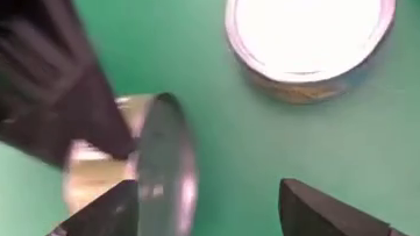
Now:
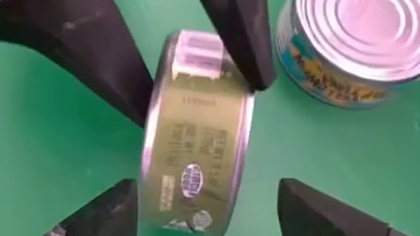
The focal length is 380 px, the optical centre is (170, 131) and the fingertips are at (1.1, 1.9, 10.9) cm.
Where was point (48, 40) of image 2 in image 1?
[7, 137]
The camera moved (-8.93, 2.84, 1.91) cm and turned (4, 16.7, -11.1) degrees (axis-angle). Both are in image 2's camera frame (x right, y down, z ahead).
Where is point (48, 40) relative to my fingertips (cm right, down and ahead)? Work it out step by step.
In image 1: (7, 137)
Lens distortion: small
Without the rotation = (7, 137) rotated by (-4, -16.7, 11.1) degrees = (-148, 117)
Disparity in x = -148 - 48 = -196 px
Pixels from centre = -148 - 170 = -318 px
Depth = (focal length × move right - pixels from centre × move ahead) / disparity = (380 × (-8.93) - (-318) × 1.91) / (-196) = (-3393.4 - (-607.38)) / (-196) = -2786.02 / (-196) = 14.2 cm
Right of the camera = (x - centre x) × depth / focal length = (48 - 170) × 14.2 / 380 = -4.6 cm
Down from the camera = (y - centre y) × depth / focal length = (40 - 131) × 14.2 / 380 = -3.4 cm
From the fingertips = (right, down, depth) - fingertips = (-4.6, -3.4, 14.2) - (1.1, 1.9, 10.9) = (-5.7, -5.3, 3.3) cm
Would closing now pinch that exact spot? no
